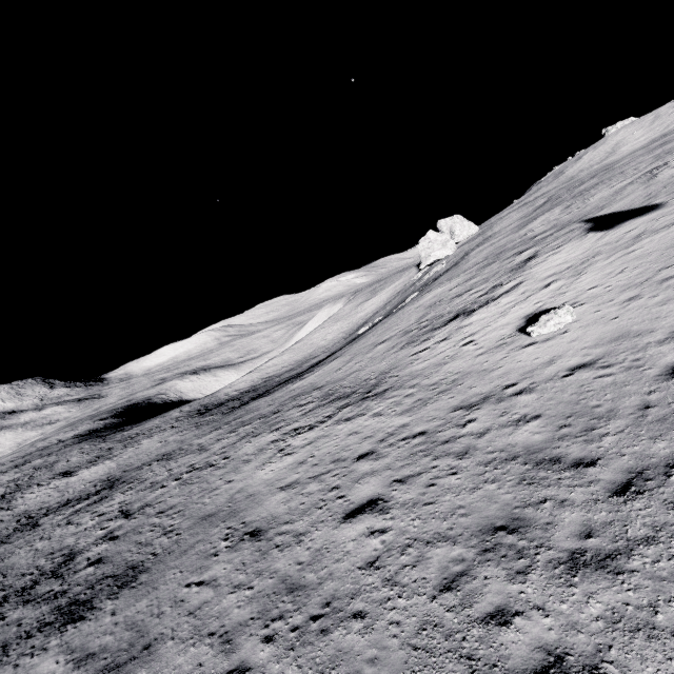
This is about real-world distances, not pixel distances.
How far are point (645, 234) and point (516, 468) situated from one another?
16687 mm

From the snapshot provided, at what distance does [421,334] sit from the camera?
24.3 metres

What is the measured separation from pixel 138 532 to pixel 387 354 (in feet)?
59.7

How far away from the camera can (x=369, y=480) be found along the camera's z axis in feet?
38.8

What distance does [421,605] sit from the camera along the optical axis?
688 centimetres

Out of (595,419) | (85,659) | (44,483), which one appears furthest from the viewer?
(44,483)

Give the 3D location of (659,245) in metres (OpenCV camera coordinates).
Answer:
(14.93, -4.21, 15.59)

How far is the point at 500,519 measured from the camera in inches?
305

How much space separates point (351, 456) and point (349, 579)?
585 cm

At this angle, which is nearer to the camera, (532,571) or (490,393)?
(532,571)

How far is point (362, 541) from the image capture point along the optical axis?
367 inches

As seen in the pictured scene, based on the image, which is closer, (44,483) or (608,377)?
(608,377)

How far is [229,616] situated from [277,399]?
24.0 metres

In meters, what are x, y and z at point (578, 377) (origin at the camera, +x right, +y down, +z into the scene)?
(7.85, 1.32, 10.95)

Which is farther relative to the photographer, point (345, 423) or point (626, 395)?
point (345, 423)

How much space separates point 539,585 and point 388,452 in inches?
277

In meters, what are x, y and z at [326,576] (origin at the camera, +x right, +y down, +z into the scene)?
(-0.26, 6.27, 8.81)

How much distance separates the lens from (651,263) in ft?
48.2

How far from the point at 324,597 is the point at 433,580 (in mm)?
2799

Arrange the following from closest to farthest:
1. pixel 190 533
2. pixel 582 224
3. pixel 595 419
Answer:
pixel 595 419 → pixel 190 533 → pixel 582 224

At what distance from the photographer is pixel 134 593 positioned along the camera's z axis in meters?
12.4

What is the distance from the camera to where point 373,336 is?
33.2 meters

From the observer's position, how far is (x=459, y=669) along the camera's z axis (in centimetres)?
558
